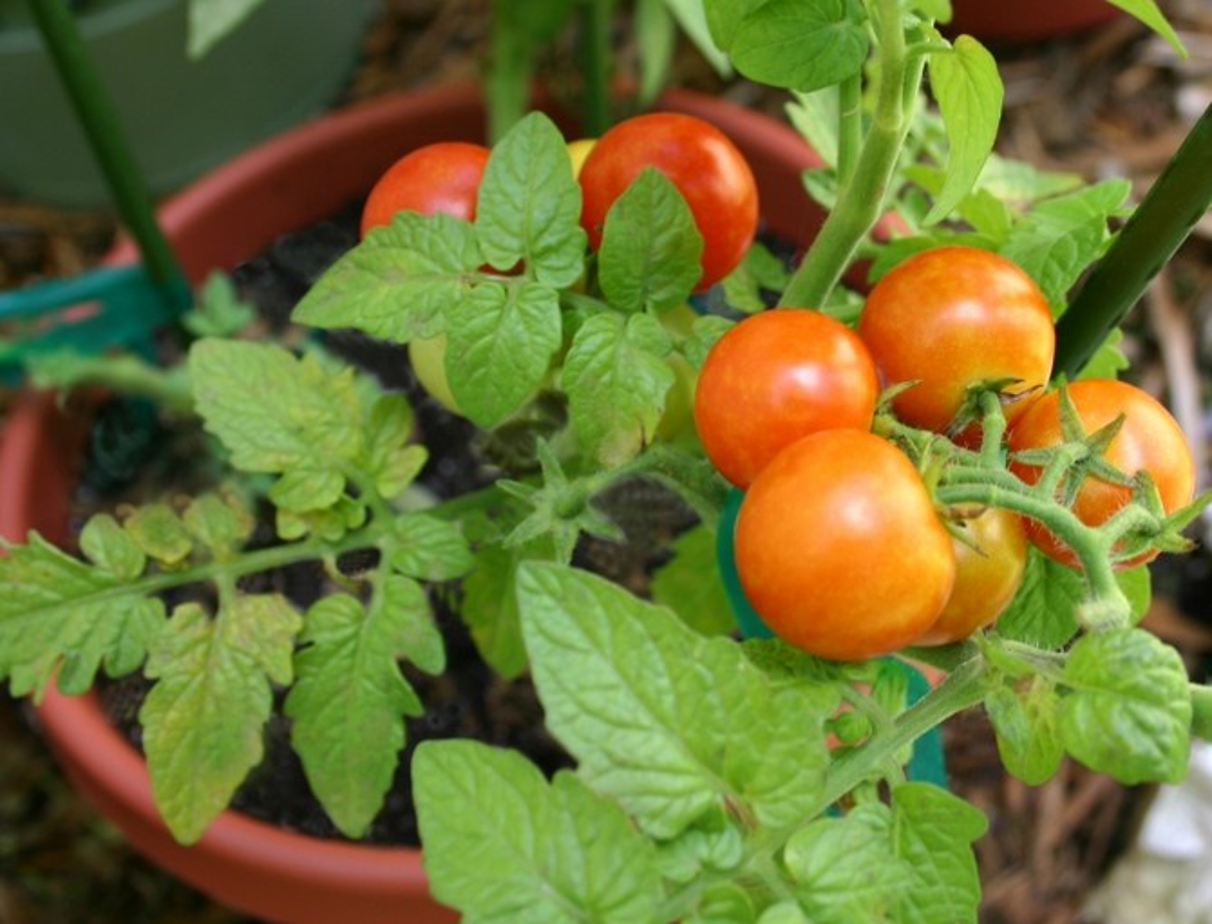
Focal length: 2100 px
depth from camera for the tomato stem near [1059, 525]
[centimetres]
approximately 37.5 cm
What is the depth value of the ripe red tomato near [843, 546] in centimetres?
approximately 38.5 cm
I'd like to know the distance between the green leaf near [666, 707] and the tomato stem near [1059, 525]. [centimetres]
approximately 7.8 cm
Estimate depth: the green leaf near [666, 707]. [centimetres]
approximately 37.7 cm
